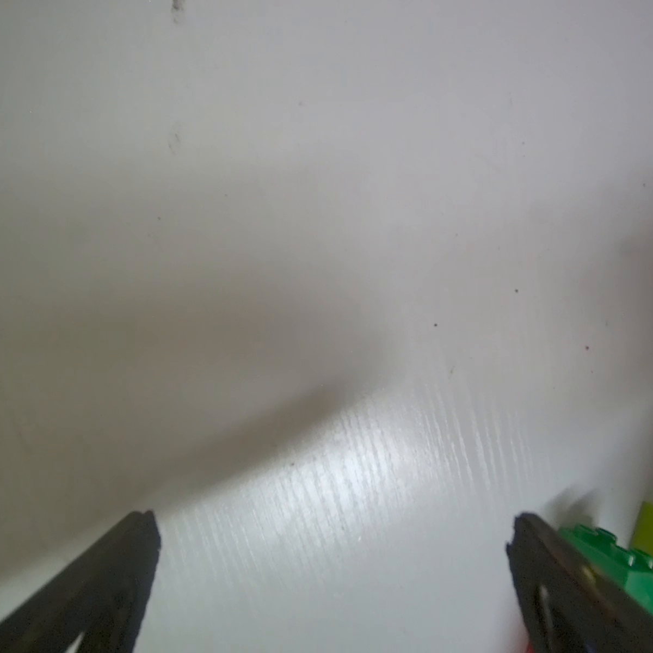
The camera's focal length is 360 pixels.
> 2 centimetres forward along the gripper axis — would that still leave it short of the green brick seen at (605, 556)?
Yes
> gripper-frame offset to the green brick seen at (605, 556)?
12.1 centimetres right, 7.1 centimetres down and 3.8 centimetres forward
